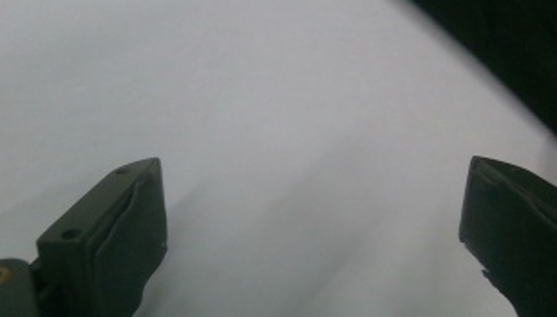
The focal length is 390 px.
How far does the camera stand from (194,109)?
13.5 centimetres

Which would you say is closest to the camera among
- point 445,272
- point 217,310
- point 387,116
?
point 217,310

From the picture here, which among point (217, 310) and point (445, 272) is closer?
point (217, 310)

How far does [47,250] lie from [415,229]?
11.1 cm

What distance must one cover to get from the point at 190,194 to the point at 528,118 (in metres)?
0.149

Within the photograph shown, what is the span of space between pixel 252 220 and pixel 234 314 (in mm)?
28

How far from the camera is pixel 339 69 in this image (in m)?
0.158

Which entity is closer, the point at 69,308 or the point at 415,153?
the point at 69,308

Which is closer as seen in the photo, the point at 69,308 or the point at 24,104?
the point at 69,308

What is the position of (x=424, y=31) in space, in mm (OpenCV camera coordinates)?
(67, -58, 180)

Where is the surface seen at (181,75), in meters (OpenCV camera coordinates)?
(-0.035, -0.030, 0.140)

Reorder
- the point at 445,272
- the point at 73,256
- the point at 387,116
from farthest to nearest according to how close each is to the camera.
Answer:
the point at 387,116, the point at 445,272, the point at 73,256

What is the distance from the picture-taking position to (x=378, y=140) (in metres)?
0.148

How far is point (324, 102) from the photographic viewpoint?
0.491ft

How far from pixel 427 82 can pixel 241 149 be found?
0.088m

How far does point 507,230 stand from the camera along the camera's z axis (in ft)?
0.262

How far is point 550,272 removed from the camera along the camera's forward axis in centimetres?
7.0

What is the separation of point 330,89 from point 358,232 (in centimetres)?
5.7

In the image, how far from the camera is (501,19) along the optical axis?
0.198 metres

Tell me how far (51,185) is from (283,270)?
0.238 feet

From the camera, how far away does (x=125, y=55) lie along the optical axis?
138 mm

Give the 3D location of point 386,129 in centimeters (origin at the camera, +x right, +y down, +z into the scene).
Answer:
(4.1, -1.1, 15.1)

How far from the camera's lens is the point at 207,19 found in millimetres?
154
